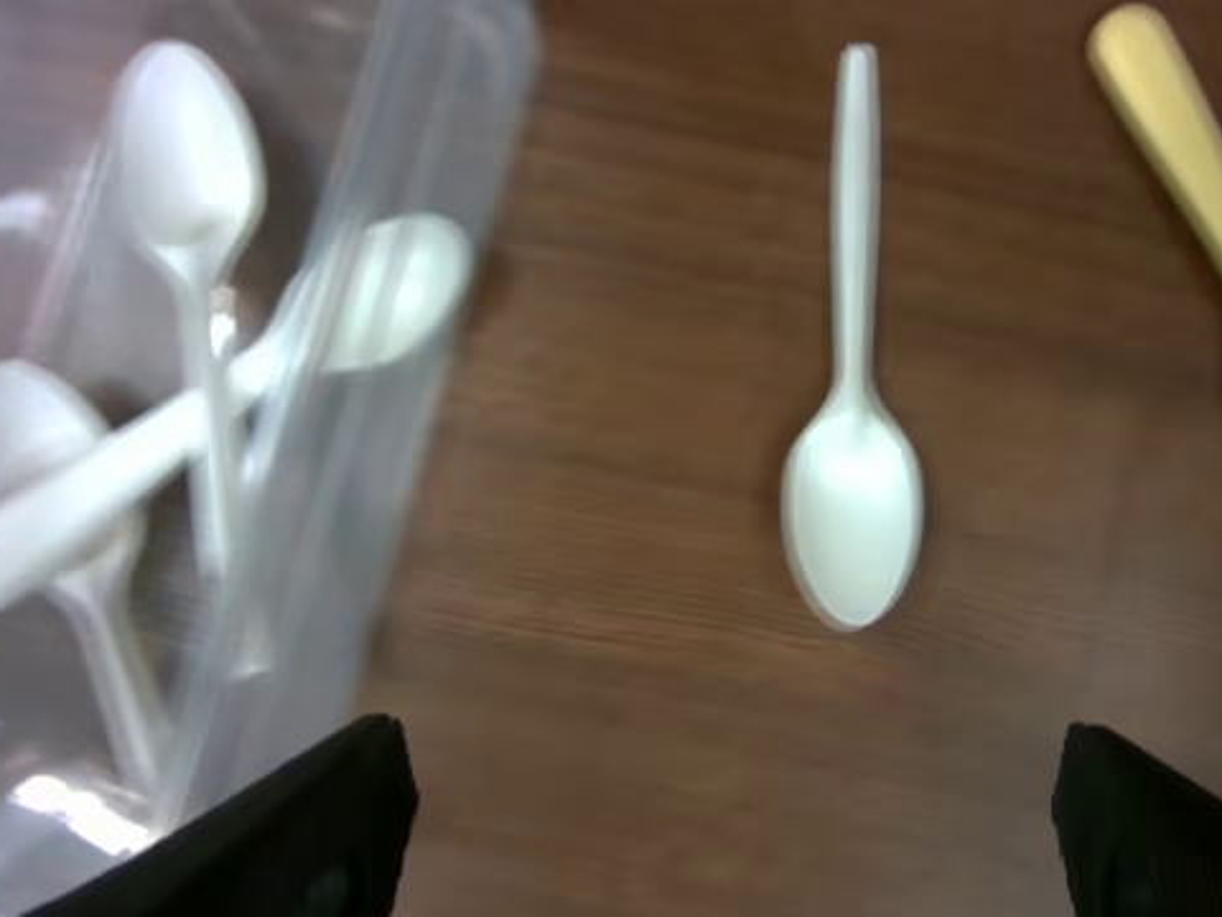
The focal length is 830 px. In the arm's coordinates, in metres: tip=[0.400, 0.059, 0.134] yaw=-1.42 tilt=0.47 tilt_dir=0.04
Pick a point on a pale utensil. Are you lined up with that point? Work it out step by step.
Pale utensil: pixel (854, 495)
Going straight down, the gripper lands at: (704, 596)
Offset right in the picture: about 0.043 m
Offset up in the picture: about 0.029 m
Picture right, in the arm's axes = (cos(yaw), sin(yaw)) = (cos(-1.42), sin(-1.42)) = (0.150, -0.989)
Picture up, in the arm's axes = (-sin(yaw), cos(yaw)) = (0.989, 0.150)
Move = offset right * picture right + offset up * picture up = 0.043 * (0.150, -0.989) + 0.029 * (0.989, 0.150) = (0.035, -0.038) m
Target = tip + move = (0.400, 0.059) + (0.035, -0.038) = (0.435, 0.021) m
Length of the move = sqrt(0.035^2 + (-0.038)^2) = 0.052 m
Lined up (within 0.02 m)? 0.052 >= 0.02, so no
